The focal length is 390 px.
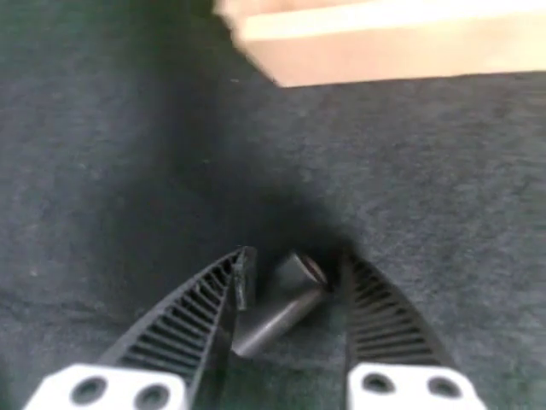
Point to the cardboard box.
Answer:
(384, 43)

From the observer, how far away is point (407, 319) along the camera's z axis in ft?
0.314

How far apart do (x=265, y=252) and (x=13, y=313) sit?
0.140 meters

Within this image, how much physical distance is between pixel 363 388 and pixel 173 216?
109 mm

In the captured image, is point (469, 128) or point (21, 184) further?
point (21, 184)

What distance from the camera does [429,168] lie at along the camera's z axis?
129 millimetres

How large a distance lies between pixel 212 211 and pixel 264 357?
6.0 cm

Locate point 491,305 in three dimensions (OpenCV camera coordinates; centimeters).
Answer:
(7.1, 3.4, 12.3)

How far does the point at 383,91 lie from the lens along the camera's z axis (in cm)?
13.3

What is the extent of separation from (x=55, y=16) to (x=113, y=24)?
3.5cm

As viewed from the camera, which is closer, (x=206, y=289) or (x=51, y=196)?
(x=206, y=289)

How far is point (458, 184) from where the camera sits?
0.415 feet

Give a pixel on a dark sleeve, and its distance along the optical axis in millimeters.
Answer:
[277, 308], 128 millimeters

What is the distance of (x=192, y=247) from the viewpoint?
0.522 ft

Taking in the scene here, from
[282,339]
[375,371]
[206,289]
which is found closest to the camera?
[375,371]

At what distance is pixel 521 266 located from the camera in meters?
0.120

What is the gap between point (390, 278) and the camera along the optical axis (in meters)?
0.133

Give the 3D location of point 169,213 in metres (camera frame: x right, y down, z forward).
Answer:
(-0.042, 0.006, 0.164)

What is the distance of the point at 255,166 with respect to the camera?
150 mm
